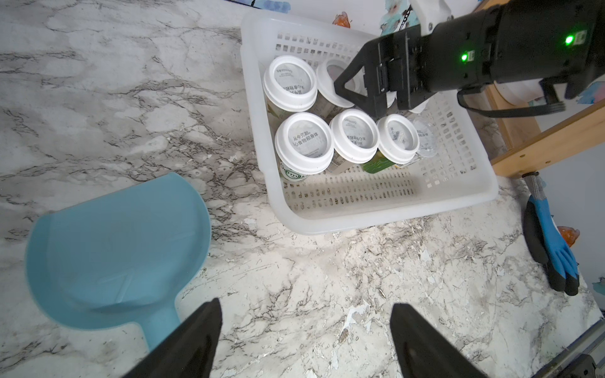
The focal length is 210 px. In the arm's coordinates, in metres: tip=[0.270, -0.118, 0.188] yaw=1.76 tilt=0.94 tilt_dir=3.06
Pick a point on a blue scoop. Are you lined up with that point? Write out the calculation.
Blue scoop: at (118, 251)
Spot straight below the gripper: (252, 301)
Gap right in the picture: about -0.141 m
Gap up in the picture: about 0.045 m
Picture right, in the arm's axes = (cos(yaw), sin(yaw)) = (cos(1.76), sin(1.76)) = (-0.188, 0.982)
Picture up, in the arm's axes = (-sin(yaw), cos(yaw)) = (-0.982, -0.188)
Move = gap right * picture right + gap up * picture up = -0.141 * (-0.188, 0.982) + 0.045 * (-0.982, -0.188) = (-0.018, -0.147) m
Target = tip + move = (0.270, -0.118) + (-0.018, -0.147) = (0.252, -0.265) m
Distance to move = sqrt((-0.018)^2 + (-0.147)^2) = 0.148 m
Lined up (within 0.02 m)? 0.148 >= 0.02, so no
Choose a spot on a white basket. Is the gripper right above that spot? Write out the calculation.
White basket: at (356, 198)
Spot straight below the gripper: (252, 301)
Gap right in the picture: about 0.151 m
Gap up in the picture: about 0.141 m
Picture right, in the arm's axes = (cos(yaw), sin(yaw)) = (cos(1.76), sin(1.76)) = (-0.188, 0.982)
Picture up, in the arm's axes = (-sin(yaw), cos(yaw)) = (-0.982, -0.188)
Move = gap right * picture right + gap up * picture up = 0.151 * (-0.188, 0.982) + 0.141 * (-0.982, -0.188) = (-0.167, 0.122) m
Target = tip + move = (0.270, -0.118) + (-0.167, 0.122) = (0.103, 0.004) m
Distance to move = sqrt((-0.167)^2 + 0.122^2) = 0.207 m
Lined up (within 0.02 m)? 0.207 >= 0.02, so no
